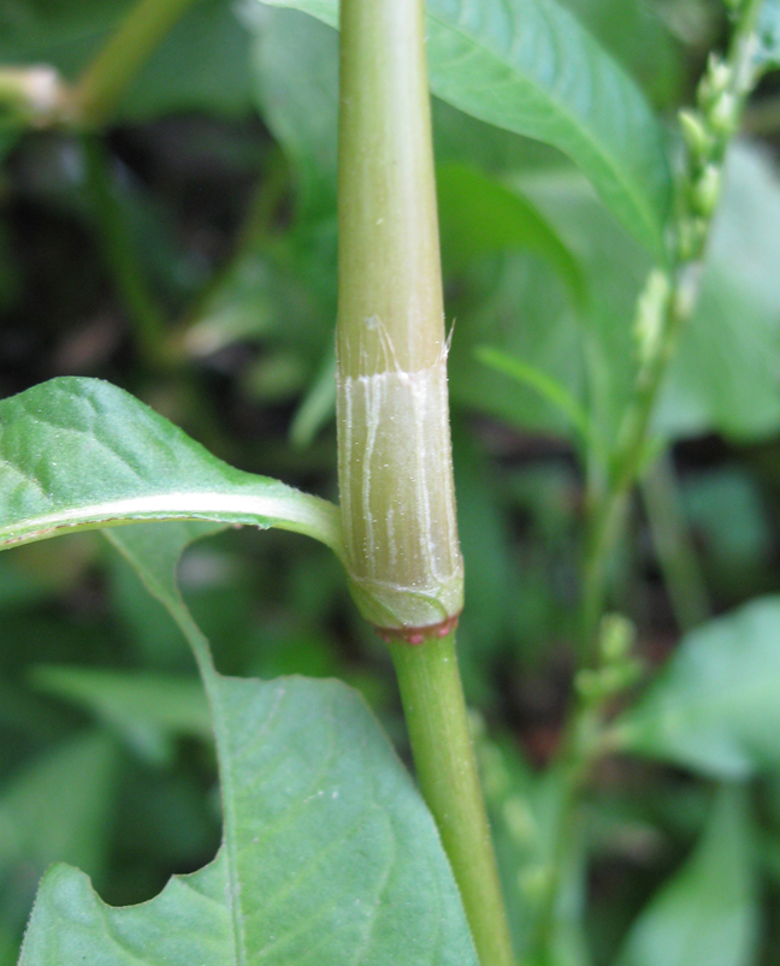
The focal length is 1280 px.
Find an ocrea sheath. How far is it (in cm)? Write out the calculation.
Pixel: (399, 495)
Endpoints: (374, 316), (408, 632)
Size in pixels = √((408 - 374)² + (632 - 316)²) = 318 px
True size ≈ 1.3 cm
Depth = focal length · true size / size in pixels = 1280 · 1.3 / 318 = 5.2 cm
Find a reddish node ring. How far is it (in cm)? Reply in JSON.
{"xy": [418, 632], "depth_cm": 5.5}
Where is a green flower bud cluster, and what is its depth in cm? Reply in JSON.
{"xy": [651, 315], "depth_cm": 7.1}
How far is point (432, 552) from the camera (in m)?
0.06
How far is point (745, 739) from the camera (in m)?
0.10
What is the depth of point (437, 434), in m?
0.05
